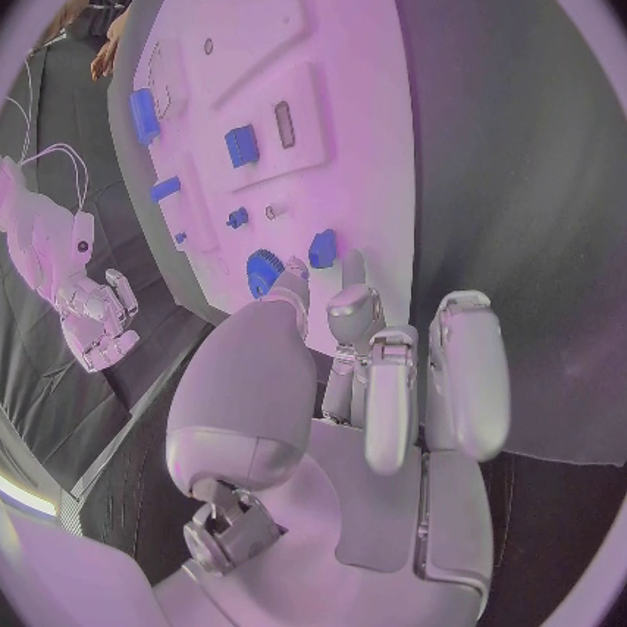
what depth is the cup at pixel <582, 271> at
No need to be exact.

cup not visible

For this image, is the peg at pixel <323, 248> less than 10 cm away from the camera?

no

